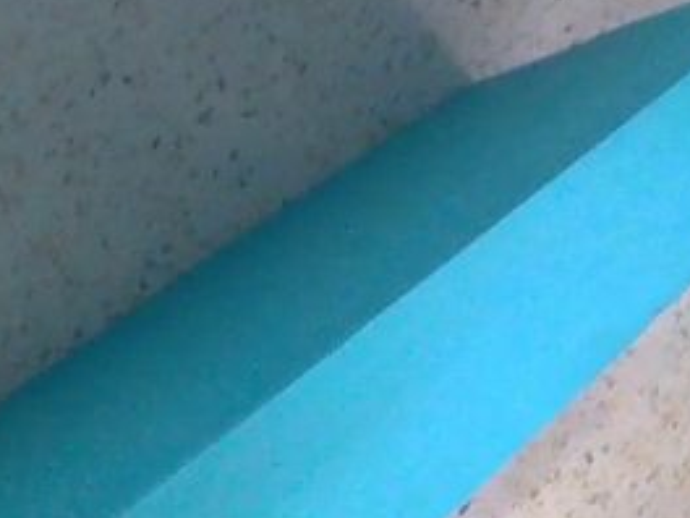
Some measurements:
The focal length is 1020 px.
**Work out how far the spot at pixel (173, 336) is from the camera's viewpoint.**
approximately 7.8 in

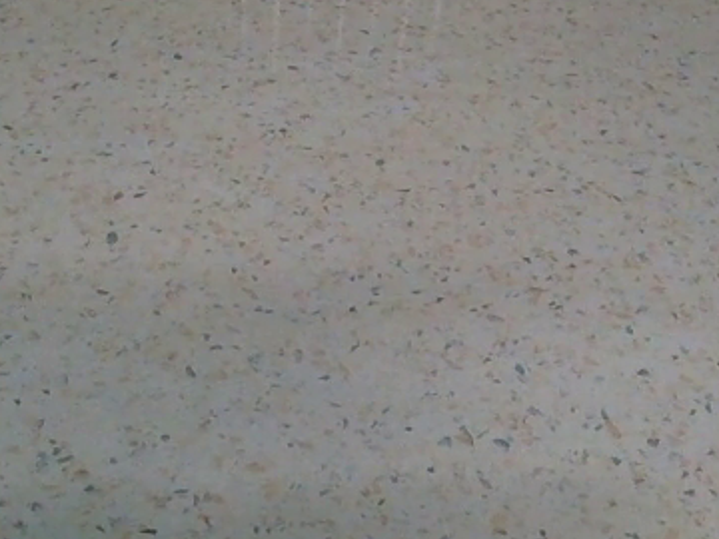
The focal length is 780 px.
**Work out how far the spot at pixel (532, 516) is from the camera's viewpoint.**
approximately 7.2 in

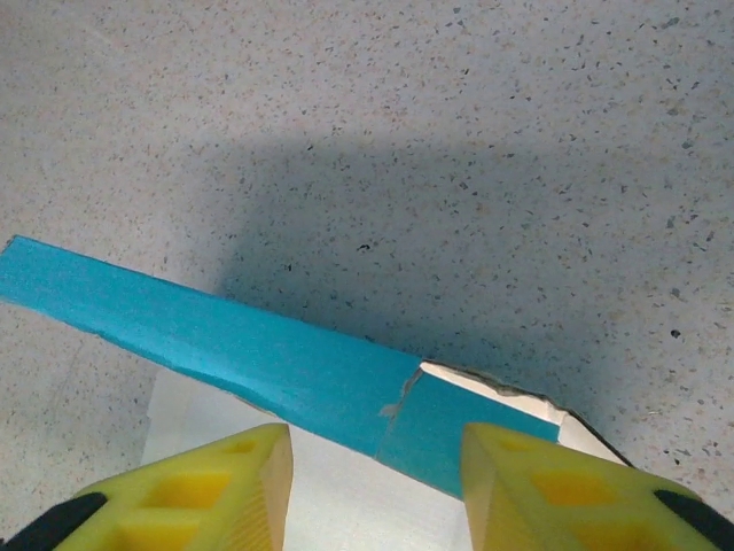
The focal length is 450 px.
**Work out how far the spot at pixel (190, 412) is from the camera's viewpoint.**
approximately 12.0 in

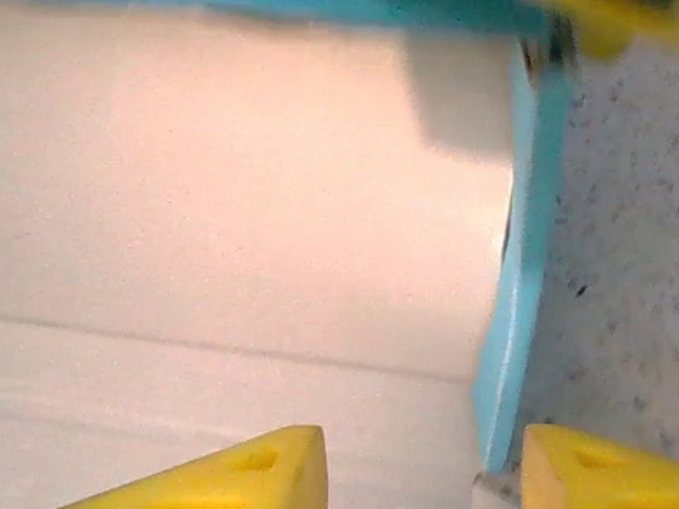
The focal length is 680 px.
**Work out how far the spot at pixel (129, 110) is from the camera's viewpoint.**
approximately 5.3 in

